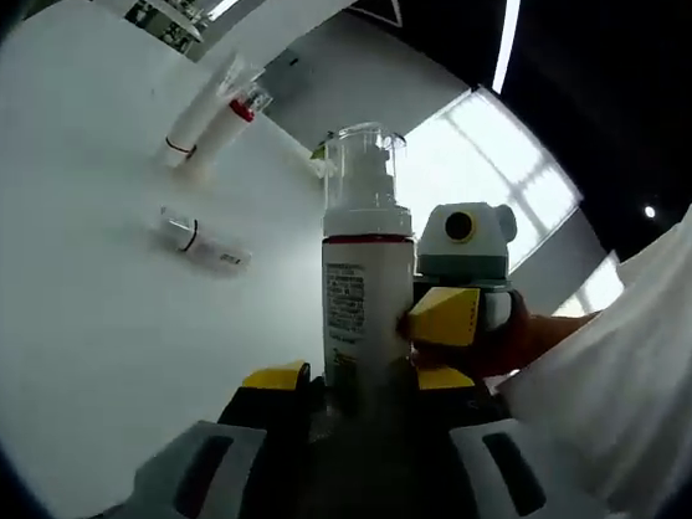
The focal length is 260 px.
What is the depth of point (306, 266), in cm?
46.9
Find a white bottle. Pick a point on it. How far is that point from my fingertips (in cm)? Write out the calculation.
Where the fingertips would meet: at (349, 343), depth ≈ 12.4 cm
White bottle: at (368, 245), depth ≈ 8.2 cm
Forward = object depth − fingertip depth = 8.2 − 12.4 = -4.2 cm
Right of the fingertips ≈ 0.7 cm
Down from the fingertips ≈ -5.0 cm
Distance = √(forward² + right² + down²) = √((-4.2)² + 0.7² + (-5.0)²) = 6.6 cm
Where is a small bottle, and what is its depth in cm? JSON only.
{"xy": [180, 230], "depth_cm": 21.8}
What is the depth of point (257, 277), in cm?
32.3
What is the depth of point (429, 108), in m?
2.525
